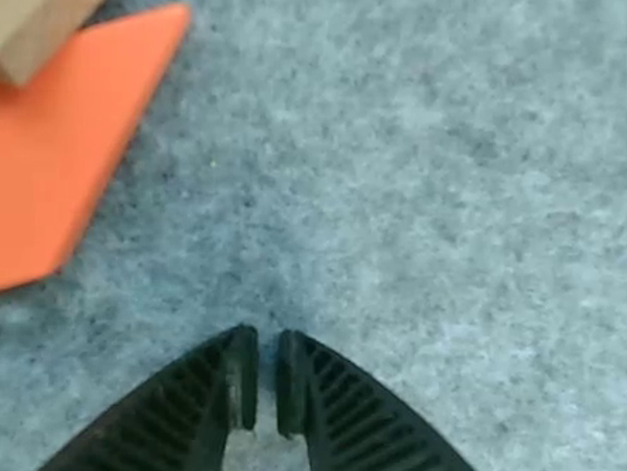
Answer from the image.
Q1. What's the depth of the spot at pixel (103, 197) in this frame (cm)?
A1. 10.9 cm

Q2. Distance from the spot at pixel (103, 197) to the spot at pixel (465, 227) (cm)?
A2. 6.4 cm

Q3. Depth to the spot at pixel (465, 227), please. Report lengths in cm.
A3. 11.6 cm

